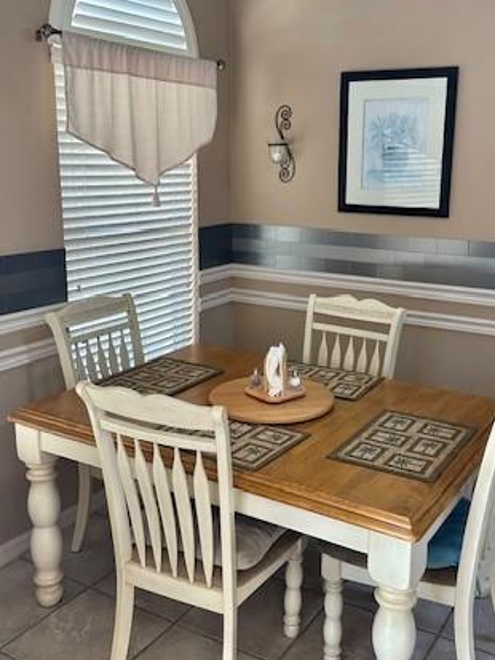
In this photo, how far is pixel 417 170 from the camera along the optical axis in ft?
11.3

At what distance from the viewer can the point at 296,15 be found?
368cm

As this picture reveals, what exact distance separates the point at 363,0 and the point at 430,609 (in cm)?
283

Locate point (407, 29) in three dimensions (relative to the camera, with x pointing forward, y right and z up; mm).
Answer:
(3351, 792, 1483)

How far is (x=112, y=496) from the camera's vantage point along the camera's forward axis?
2.14m

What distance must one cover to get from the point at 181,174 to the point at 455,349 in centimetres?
170

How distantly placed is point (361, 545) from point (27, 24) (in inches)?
90.3

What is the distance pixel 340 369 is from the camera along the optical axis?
2.91 m

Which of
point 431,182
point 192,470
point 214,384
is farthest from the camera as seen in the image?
point 431,182

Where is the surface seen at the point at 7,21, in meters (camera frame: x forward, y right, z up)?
(2.68, -0.91, 1.18)

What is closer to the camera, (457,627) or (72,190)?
(457,627)

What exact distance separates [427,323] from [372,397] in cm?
113

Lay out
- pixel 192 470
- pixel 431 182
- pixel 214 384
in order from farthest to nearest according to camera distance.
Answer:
pixel 431 182 → pixel 214 384 → pixel 192 470

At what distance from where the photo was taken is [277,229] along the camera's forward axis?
3.99 m

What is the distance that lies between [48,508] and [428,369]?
1998 millimetres

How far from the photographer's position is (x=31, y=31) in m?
2.77

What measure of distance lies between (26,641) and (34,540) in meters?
0.33

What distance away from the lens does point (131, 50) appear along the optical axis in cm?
312

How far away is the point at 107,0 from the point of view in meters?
3.07

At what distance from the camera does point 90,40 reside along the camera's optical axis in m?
2.91

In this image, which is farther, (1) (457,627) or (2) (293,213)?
(2) (293,213)

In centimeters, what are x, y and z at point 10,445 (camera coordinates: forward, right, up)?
(297, -97, -47)

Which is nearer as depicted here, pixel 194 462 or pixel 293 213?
pixel 194 462
